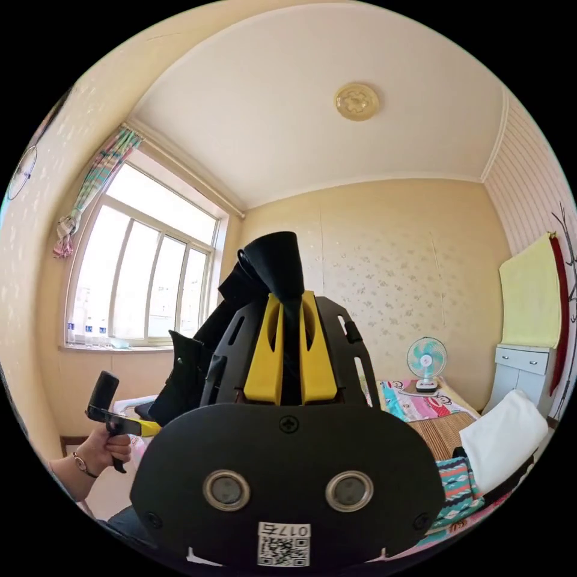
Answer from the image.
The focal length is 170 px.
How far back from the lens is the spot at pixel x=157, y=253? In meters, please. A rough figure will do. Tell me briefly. From the lens, the spot at pixel x=157, y=253 is about 1.63 m away.
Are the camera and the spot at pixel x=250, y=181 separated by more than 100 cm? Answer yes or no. yes
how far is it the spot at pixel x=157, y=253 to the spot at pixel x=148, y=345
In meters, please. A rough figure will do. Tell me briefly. Going straight from the spot at pixel x=157, y=253 to the spot at pixel x=148, y=345 covers 1.06 m.
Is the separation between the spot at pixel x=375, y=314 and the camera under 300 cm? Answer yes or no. yes
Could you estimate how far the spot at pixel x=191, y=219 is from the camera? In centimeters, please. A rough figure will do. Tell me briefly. From where the picture was taken, the spot at pixel x=191, y=219 is about 212 cm away.
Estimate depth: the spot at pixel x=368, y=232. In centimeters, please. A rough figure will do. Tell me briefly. Measured from the camera, the spot at pixel x=368, y=232 is 171 cm away.
